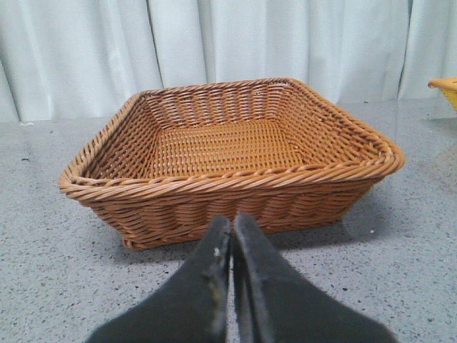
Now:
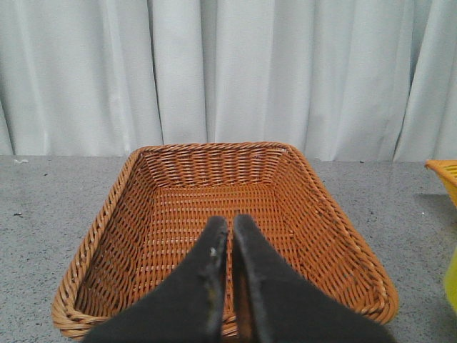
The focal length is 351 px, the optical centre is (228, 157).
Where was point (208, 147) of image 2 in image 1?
[209, 87]
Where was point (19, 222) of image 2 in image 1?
[27, 164]
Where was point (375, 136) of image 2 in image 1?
[378, 72]
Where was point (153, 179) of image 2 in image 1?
[157, 121]
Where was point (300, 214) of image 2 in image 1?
[305, 129]
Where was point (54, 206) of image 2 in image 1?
[61, 151]
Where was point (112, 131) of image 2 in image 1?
[114, 89]
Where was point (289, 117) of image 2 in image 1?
[289, 61]
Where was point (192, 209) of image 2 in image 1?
[196, 141]
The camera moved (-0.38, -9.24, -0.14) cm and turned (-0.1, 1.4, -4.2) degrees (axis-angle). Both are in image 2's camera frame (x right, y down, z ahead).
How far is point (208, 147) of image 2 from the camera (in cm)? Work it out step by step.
Same point in image 1: (209, 87)
Lens distortion: small
Without the rotation = (209, 87) rotated by (0.1, -1.4, 4.2) degrees = (206, 85)
Disparity in y = 85 - 147 = -62 px
Pixels from centre = 85 - 157 = -72 px
Depth = (focal length · move down - pixels from centre · move ahead) / disparity = (351 · (-9.24) - (-72) · (-0.14)) / (-62) = (-3243.24 - 10.08) / (-62) = -3253.32 / (-62) = 52.5 cm
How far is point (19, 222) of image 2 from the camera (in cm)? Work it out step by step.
Same point in image 1: (27, 164)
Lens distortion: small
Without the rotation = (27, 164) rotated by (0.1, -1.4, 4.2) degrees = (16, 148)
Disparity in y = 148 - 222 = -74 px
Pixels from centre = 148 - 157 = -9 px
Depth = (focal length · move down - pixels from centre · move ahead) / disparity = (351 · (-9.24) - (-9) · (-0.14)) / (-74) = (-3243.24 - 1.26) / (-74) = -3244.5 / (-74) = 43.8 cm
